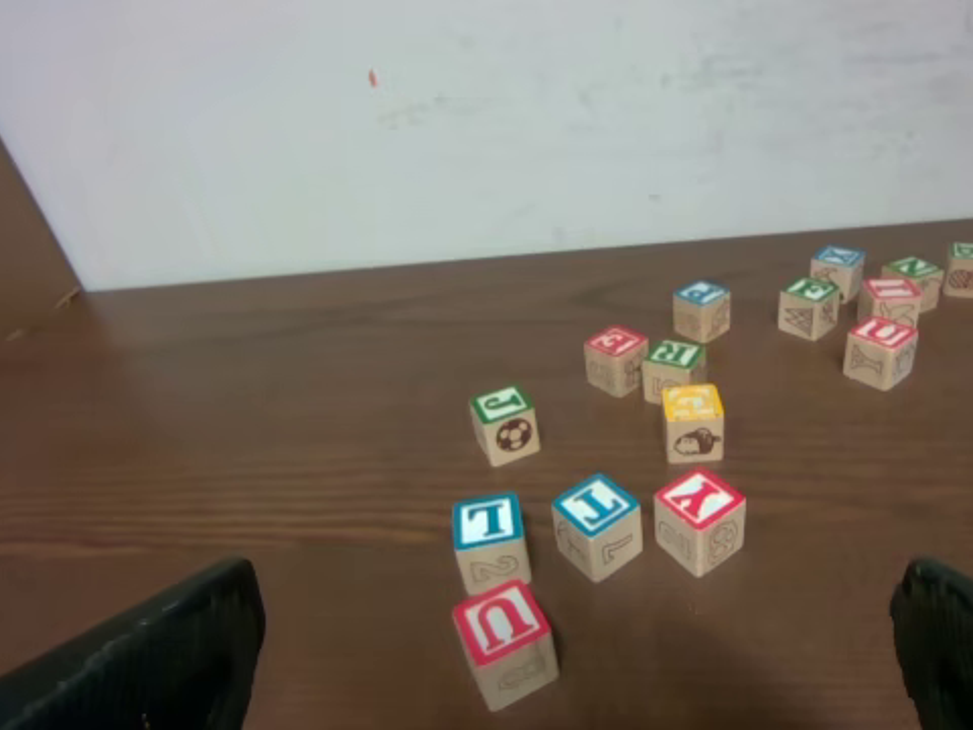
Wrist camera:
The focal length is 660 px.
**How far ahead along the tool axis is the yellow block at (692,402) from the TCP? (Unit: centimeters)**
About 24cm, forward only.

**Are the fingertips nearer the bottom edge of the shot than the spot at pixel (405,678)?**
No.

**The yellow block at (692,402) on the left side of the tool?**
No.

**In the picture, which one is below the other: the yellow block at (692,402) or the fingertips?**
The fingertips appear below the yellow block at (692,402) in the picture.

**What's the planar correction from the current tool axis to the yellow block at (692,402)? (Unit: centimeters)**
Go 6cm to the right and 10cm down.

